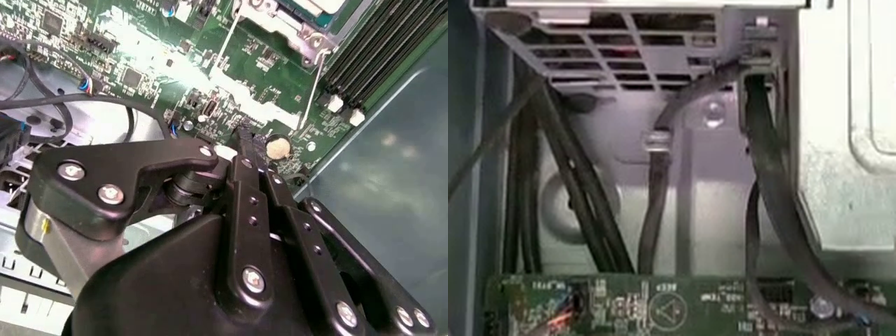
So how far away from us is the point at (x=613, y=23) in this picture, in cm?
16.7cm
Would you say the point at (x=867, y=192) lies more than 30cm from where the camera is? Write 1 for yes and 0 for no.
0
Is the point at (x=796, y=170) at less than 9.1cm from the camera? Write 1 for yes and 0 for no.
0
Camera-to-point at (x=462, y=94) range, in cm?
21.8cm
What's the spatial distance between the point at (x=796, y=170) and the point at (x=462, y=94), in cm?
11.8cm
How much distance separates the camera from the point at (x=798, y=96), in cm?
14.8cm
Tell me the distance from the viewpoint to the point at (x=791, y=219). (in cm)
15.3cm
what is distance of the point at (x=753, y=64) to the camera
(in cm)
17.6cm
